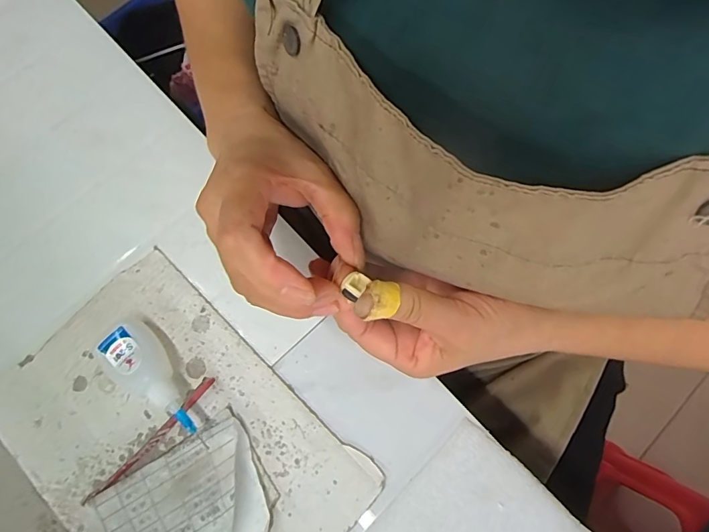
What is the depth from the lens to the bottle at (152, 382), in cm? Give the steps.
Edges: (105, 336), (197, 428)
Actual size parallel to the image plane ≈ 8.4 cm
Size in pixels = √((197 − 105)² + (428 − 336)²) = 130 px
Focal length ≈ 430 px
Distance from the camera = focal length × actual size ÷ size in pixels = 430 × 8.4 ÷ 130 = 27.8 cm
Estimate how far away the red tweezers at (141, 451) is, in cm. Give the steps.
Edges: (211, 377), (85, 504)
Actual size parallel to the image plane ≈ 11.4 cm
Size in pixels = √((211 − 85)² + (504 − 377)²) = 179 px
Distance from the camera = focal length × actual size ÷ size in pixels = 430 × 11.4 ÷ 179 = 27.4 cm
